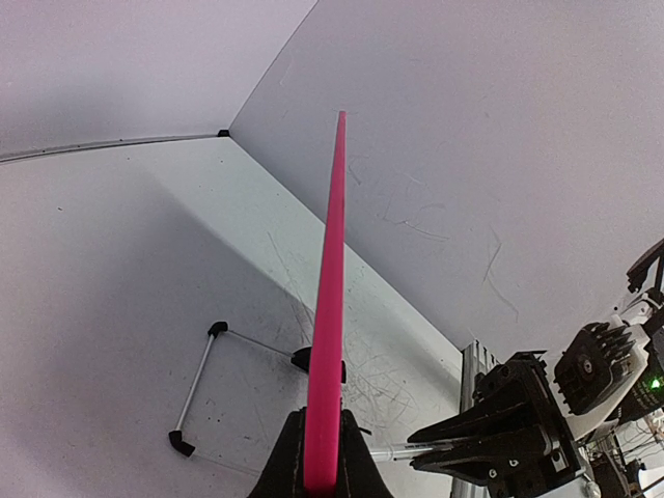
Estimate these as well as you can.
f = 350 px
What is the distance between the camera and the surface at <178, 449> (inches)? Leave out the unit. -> 9.7
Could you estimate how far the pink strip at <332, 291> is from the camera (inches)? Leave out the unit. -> 3.6
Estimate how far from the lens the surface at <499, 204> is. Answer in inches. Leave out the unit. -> 24.6
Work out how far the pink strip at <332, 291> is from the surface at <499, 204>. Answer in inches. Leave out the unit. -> 25.1
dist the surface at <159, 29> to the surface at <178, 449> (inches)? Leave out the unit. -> 20.9
